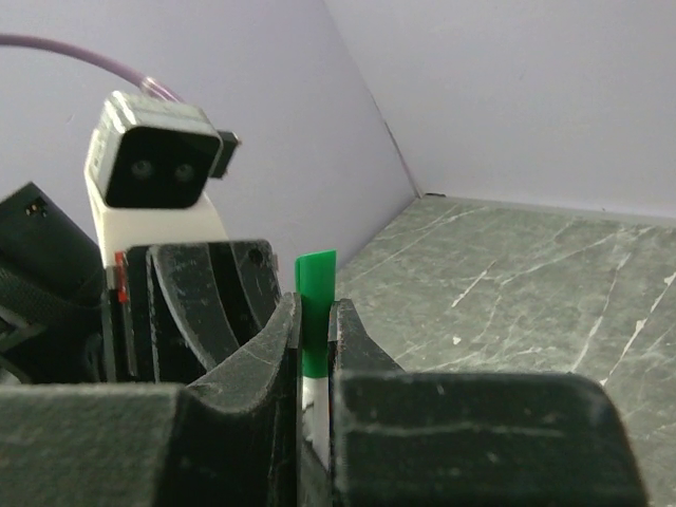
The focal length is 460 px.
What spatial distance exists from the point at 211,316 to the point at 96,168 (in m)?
0.078

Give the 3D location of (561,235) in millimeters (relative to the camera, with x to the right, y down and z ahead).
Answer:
(325, -27, 661)

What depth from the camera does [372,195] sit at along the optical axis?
0.921 meters

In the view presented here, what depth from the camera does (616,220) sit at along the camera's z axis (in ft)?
2.064

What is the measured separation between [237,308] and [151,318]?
0.108 feet

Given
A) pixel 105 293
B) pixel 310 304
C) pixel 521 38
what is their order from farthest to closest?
pixel 521 38 → pixel 105 293 → pixel 310 304

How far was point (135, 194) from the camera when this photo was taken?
0.616 feet

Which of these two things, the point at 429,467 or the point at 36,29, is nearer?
the point at 429,467

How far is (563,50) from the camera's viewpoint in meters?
0.555

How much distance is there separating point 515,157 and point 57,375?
68.3 cm

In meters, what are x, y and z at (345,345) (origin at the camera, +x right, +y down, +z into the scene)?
(0.002, 0.020, 0.099)

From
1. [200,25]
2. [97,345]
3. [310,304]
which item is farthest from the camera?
[200,25]

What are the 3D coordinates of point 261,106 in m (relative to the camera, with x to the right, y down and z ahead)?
(-0.127, -0.244, 0.759)

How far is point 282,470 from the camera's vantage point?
0.194ft

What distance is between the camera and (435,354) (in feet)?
1.967

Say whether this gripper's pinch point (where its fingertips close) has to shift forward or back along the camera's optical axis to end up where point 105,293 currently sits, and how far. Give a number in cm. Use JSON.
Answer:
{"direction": "forward", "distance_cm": 3.2}

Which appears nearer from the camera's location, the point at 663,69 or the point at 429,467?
the point at 429,467

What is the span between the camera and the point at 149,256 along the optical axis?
175mm

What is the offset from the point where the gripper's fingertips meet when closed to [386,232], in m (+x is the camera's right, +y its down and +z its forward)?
(0.099, -0.059, 0.758)

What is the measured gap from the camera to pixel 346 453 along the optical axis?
0.031 metres

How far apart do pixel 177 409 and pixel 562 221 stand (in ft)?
2.421

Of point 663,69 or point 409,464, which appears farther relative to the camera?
point 663,69

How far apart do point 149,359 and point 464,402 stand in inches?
6.51

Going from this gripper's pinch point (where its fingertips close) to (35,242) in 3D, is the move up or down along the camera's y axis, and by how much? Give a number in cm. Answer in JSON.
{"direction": "up", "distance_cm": 2.3}

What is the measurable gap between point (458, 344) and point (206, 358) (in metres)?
0.481

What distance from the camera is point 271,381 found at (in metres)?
0.079

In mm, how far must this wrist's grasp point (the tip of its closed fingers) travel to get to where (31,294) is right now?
156
